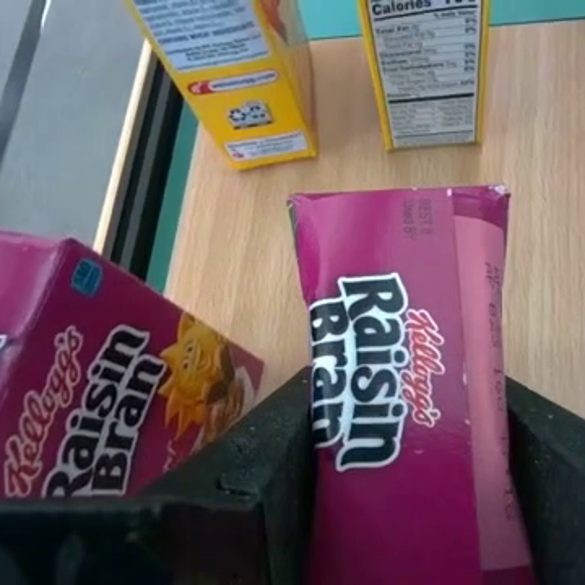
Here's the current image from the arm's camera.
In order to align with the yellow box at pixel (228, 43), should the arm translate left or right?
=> left
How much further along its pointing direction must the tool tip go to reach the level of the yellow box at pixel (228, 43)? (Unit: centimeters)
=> 10.2
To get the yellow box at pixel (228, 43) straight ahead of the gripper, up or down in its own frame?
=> up
